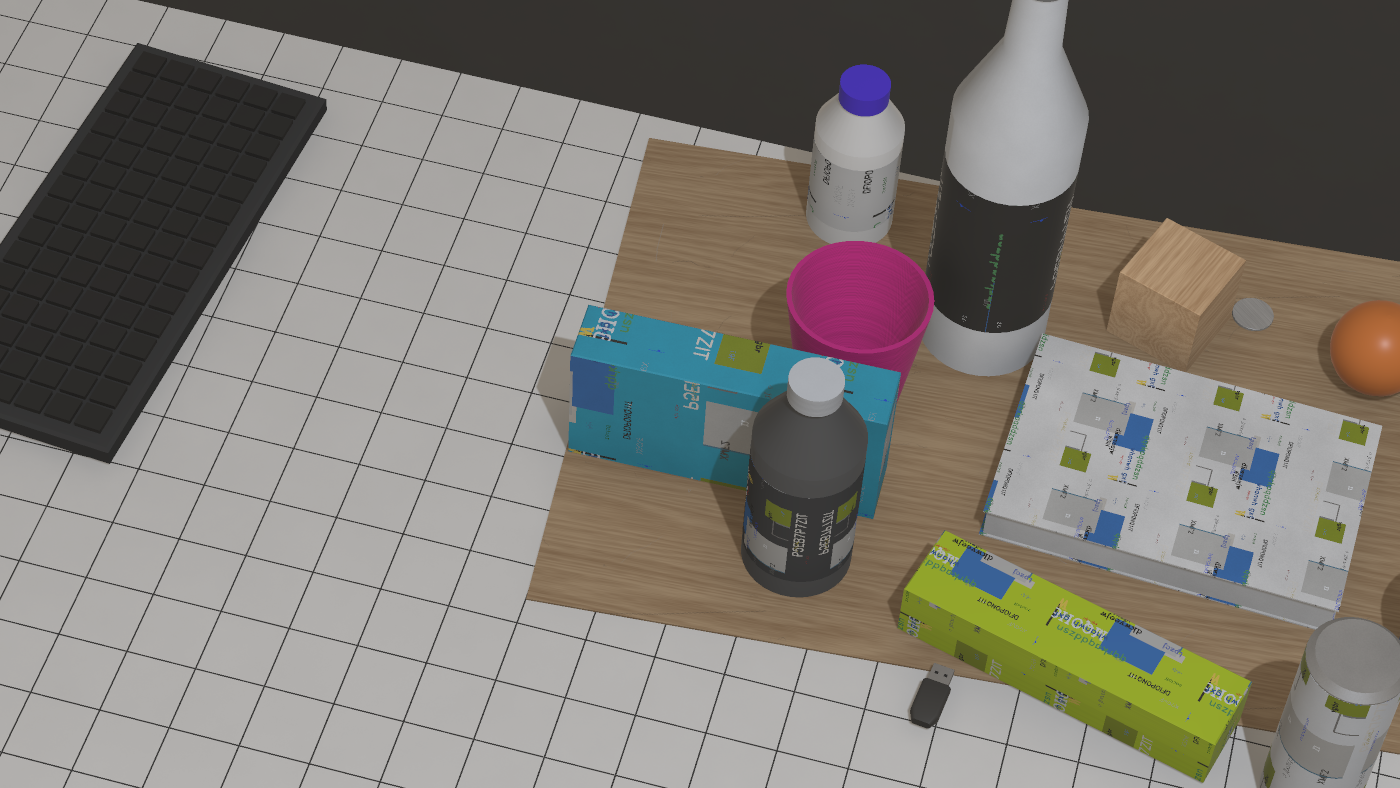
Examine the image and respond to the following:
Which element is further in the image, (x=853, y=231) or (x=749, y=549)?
(x=853, y=231)

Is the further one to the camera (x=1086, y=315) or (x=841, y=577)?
(x=1086, y=315)

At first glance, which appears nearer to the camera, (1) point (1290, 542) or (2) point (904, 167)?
(1) point (1290, 542)

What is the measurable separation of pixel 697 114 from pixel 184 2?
425 millimetres

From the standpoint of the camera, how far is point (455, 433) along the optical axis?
5.912 feet

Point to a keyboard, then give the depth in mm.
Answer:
(135,241), 1860 mm

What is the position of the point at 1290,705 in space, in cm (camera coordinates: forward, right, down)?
(160.4, 30.4, 16.0)

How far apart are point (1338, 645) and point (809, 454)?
291mm

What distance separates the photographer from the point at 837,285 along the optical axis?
1807mm

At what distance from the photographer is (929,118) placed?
93.33 inches

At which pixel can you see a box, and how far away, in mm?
(1073, 655), 1675 mm

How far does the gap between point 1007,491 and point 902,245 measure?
21.1 centimetres

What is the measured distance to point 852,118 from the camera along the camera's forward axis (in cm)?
183.4

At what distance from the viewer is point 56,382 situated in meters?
1.790

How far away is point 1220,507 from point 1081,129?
0.761 feet

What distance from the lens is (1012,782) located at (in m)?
1.671

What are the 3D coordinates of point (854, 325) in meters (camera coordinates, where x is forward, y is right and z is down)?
(1.830, 0.091, -0.040)

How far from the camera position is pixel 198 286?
6.050 ft

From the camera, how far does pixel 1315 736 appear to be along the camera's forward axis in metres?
1.590
